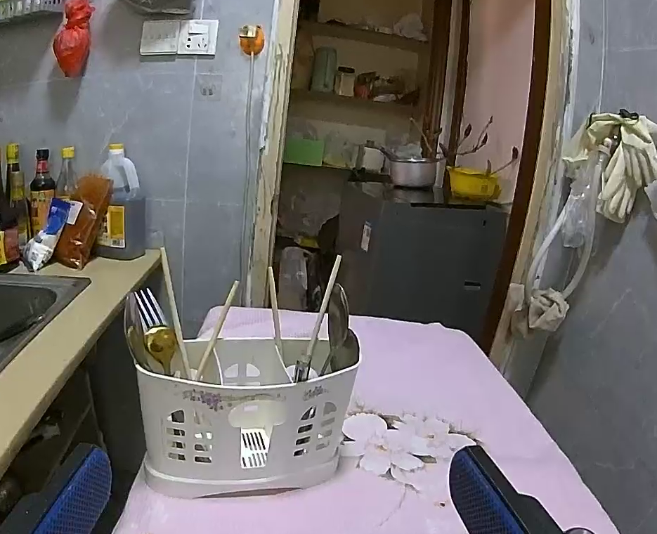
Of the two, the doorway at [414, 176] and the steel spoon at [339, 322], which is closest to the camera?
The steel spoon
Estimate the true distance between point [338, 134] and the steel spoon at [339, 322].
203.3 cm
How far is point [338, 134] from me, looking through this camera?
225.7 cm
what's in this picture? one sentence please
a kitchen with a white utensil holder on a pink floral tablecloth, a counter with bottles on the left, and a doorway leading to shelves and a dark grey cabinet-like box.
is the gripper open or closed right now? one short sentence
the gripper is open.
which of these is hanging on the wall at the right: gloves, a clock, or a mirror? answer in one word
gloves
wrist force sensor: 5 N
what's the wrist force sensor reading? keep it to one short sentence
the wrist force sensor reads 5 N.
